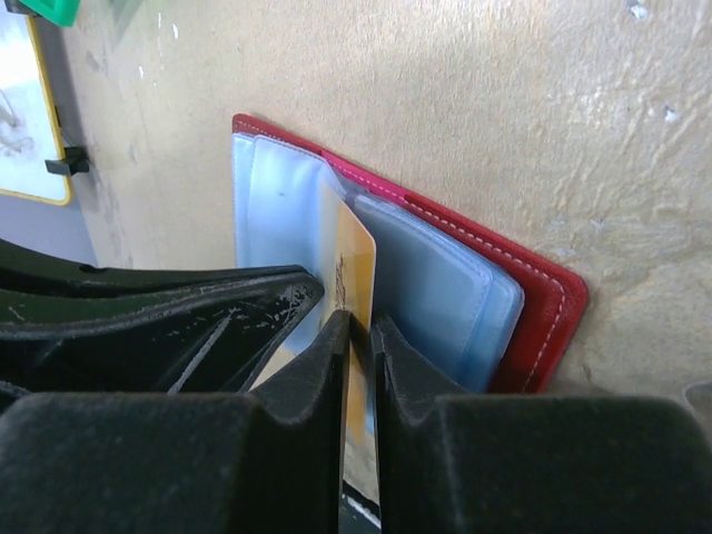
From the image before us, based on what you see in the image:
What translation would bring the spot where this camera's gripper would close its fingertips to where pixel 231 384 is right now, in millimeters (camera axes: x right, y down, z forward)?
(-49, 26, 15)

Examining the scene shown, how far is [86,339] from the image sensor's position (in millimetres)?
132

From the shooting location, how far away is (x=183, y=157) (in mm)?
265

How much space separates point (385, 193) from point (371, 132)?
19 millimetres

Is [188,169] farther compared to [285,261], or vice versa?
[188,169]

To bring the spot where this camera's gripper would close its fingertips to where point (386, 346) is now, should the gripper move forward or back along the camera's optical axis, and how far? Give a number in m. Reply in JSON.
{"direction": "back", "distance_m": 0.041}

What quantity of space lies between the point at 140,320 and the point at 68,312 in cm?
2.0

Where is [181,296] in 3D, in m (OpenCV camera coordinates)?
(-0.062, 0.008, 0.148)

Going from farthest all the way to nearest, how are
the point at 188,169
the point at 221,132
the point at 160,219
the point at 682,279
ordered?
the point at 160,219 > the point at 188,169 > the point at 221,132 > the point at 682,279

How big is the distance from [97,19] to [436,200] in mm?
337

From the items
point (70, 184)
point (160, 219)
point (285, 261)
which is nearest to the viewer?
point (285, 261)

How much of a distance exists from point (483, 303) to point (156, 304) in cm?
10.3

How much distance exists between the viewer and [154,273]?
16.1 centimetres

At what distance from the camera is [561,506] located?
0.030 metres

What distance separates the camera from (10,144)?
46.4 centimetres

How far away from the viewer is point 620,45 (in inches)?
3.20

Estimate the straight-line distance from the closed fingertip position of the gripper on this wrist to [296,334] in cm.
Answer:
6.6

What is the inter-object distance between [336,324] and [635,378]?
76 mm

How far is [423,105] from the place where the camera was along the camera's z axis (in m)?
0.120

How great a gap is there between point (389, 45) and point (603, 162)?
0.068m

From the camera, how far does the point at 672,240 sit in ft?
0.274

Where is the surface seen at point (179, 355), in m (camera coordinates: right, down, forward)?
(-0.064, 0.029, 0.152)

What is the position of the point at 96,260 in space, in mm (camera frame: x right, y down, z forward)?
(-416, -19, 673)

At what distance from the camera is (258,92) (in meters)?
0.181

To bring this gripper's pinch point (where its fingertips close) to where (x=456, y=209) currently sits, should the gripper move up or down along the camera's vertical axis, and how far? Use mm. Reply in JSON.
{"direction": "up", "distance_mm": 33}

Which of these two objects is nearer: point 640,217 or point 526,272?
point 640,217
